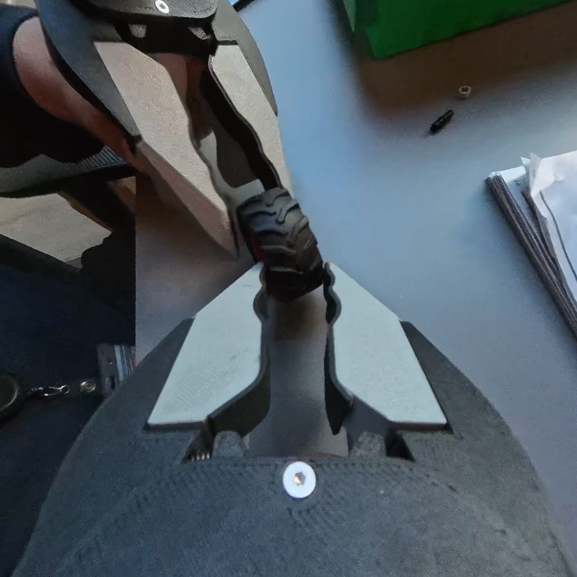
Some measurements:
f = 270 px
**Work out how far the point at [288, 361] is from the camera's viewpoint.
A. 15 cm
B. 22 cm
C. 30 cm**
A. 15 cm

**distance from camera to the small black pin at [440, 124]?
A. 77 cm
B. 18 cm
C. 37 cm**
B. 18 cm

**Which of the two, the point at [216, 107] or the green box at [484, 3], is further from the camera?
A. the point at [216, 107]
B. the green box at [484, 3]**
B. the green box at [484, 3]

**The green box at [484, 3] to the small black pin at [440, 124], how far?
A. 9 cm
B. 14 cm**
A. 9 cm

